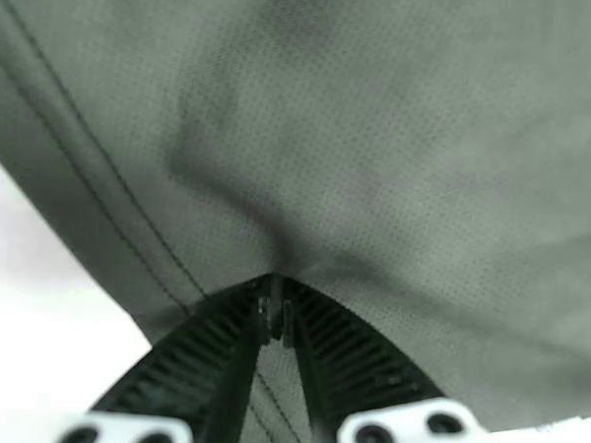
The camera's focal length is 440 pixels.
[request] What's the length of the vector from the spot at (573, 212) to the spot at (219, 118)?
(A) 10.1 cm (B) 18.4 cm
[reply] A
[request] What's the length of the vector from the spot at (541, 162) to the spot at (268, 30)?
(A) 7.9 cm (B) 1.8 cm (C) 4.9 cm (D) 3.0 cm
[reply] A
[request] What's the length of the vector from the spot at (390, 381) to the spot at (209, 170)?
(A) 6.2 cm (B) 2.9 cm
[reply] A
